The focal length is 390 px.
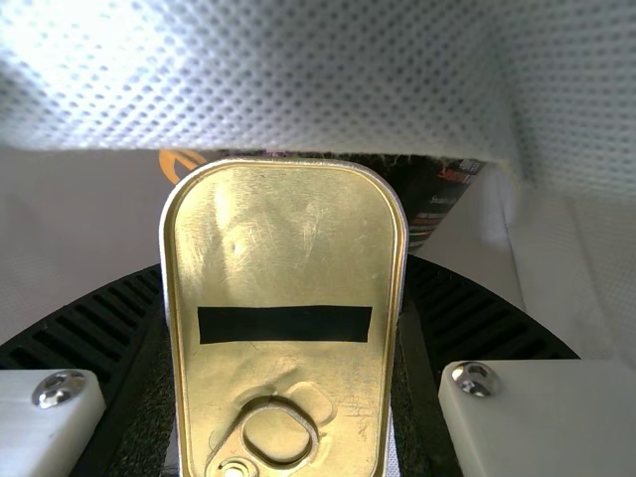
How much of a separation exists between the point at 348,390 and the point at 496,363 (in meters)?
0.042

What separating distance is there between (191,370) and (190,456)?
0.023 meters

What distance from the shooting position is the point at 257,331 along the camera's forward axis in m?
0.094

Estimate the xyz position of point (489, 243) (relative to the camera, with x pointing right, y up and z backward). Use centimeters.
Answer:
(9.7, -0.3, -22.1)

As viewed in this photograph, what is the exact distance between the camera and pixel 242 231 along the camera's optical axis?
0.295 feet

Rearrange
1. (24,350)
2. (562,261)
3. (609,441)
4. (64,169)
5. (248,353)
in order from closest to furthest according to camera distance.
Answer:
(609,441) < (24,350) < (248,353) < (562,261) < (64,169)

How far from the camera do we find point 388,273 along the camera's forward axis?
93 mm

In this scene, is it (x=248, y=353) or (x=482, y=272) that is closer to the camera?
(x=248, y=353)

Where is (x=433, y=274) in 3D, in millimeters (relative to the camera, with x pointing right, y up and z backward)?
(30, -10, -102)

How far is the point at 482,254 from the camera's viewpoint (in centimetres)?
21.9

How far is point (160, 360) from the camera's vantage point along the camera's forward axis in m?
0.083

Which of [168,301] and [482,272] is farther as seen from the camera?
[482,272]

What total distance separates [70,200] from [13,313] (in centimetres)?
7.8

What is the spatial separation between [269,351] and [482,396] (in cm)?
5.1

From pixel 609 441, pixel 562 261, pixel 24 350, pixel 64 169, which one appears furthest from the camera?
pixel 64 169

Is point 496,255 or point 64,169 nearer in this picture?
point 496,255

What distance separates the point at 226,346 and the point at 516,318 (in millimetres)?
66

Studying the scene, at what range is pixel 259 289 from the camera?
93 mm

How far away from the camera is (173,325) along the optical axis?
9.1cm

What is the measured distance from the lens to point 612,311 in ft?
0.663

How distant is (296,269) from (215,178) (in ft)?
0.092

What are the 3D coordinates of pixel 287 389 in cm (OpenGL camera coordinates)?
(-0.8, -3.8, -9.7)

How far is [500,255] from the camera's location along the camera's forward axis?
218 millimetres
